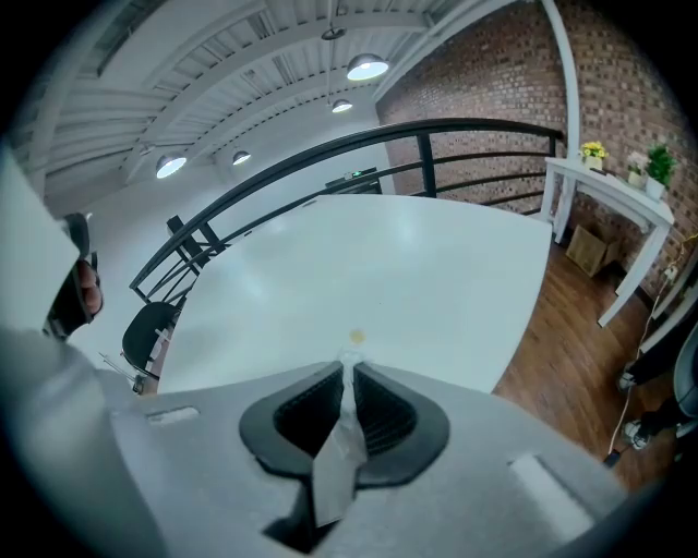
Query: How far is the spot at pixel x=292, y=213 from where the picture was taken? Use a full sentence.
Result: The estimated depth of the spot at pixel x=292, y=213 from the camera is 609 millimetres.
Query: Does the spot at pixel x=315, y=227 lie beyond 200 millimetres of the camera? Write 1 for yes and 0 for no.
Result: 1
Query: How much depth separates the tabletop located at x=414, y=273 from the spot at pixel x=393, y=171? Use a full sentence.
Result: The front-to-back separation from the tabletop located at x=414, y=273 back to the spot at pixel x=393, y=171 is 631 millimetres.
Query: Check whether the distance from the camera to the spot at pixel x=395, y=258 is below 500 millimetres. Write 1 for yes and 0 for no.
Result: 1
Query: I want to know how far the spot at pixel x=280, y=142 is from the camera. Use a full sentence.
Result: The distance from the camera to the spot at pixel x=280, y=142 is 3926 millimetres.
Query: Which is more close to camera, the spot at pixel x=272, y=150 or the spot at pixel x=412, y=158? Use a full sentence.
Result: Looking at the spot at pixel x=272, y=150 and the spot at pixel x=412, y=158, the camera sits closer to the spot at pixel x=412, y=158.
